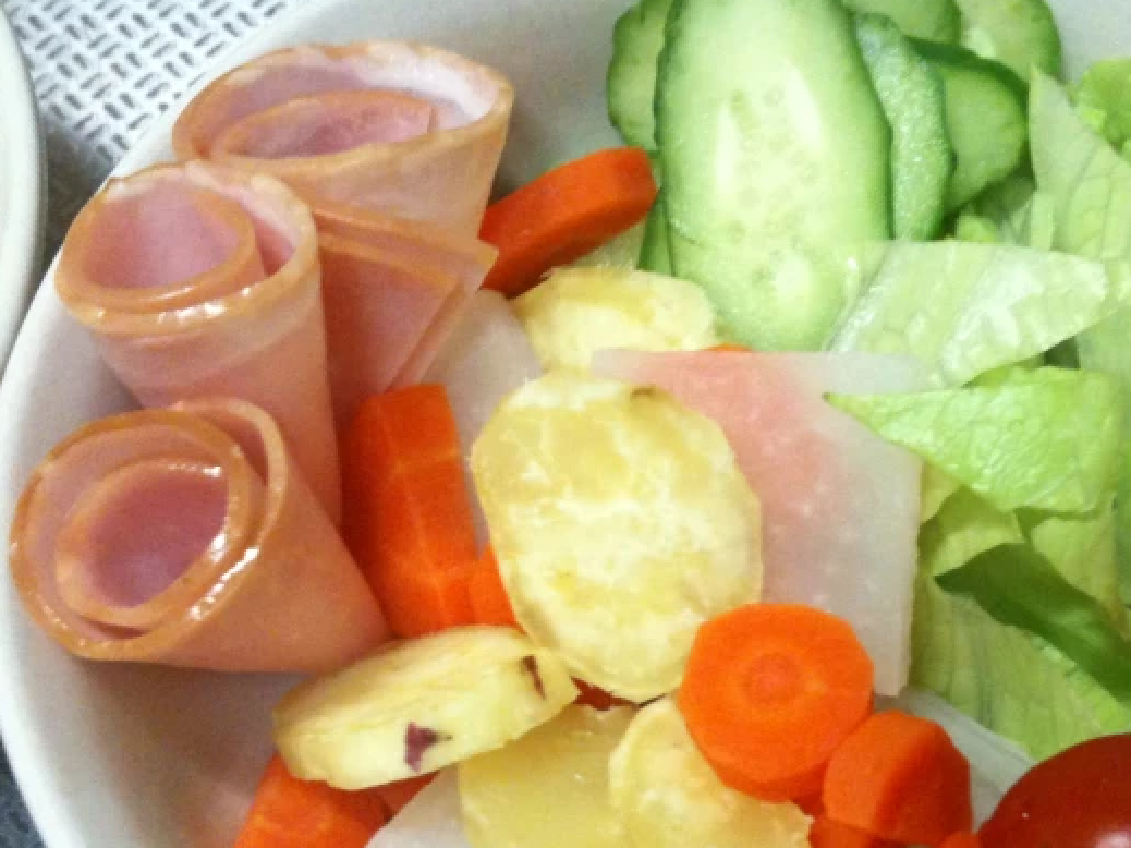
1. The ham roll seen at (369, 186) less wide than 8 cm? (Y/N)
Y.
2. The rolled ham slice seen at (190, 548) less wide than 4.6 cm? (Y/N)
Y.
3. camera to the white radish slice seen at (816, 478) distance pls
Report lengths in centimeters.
20.5
